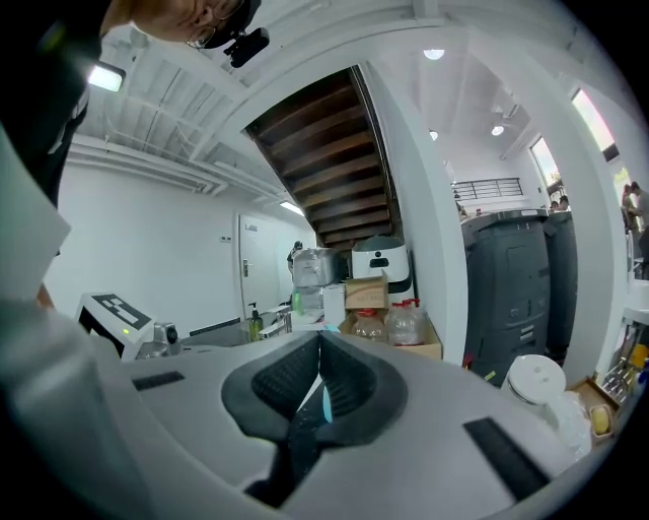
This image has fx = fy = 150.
Question: Determine whether the point at (345, 217) is positioned at a distance of less than 1 m from the camera.
Answer: no

Question: Determine whether the point at (239, 243) is positioned at a distance of less than 1 m from the camera.
Answer: no

Question: Determine whether the point at (329, 173) is positioned at a distance of less than 4 m from the camera.
Answer: yes

Question: Determine whether the point at (413, 248) is positioned at a distance of less than 0.6 m from the camera.
Answer: no

Question: Determine whether the point at (414, 225) is positioned at a distance of less than 0.75 m from the camera.
Answer: no

Question: Determine whether the point at (278, 170) is positioned at a distance of less than 4 m from the camera.
Answer: yes

Question: Need depth of the point at (344, 219) from the camera. (in metres)
Answer: about 2.38 m

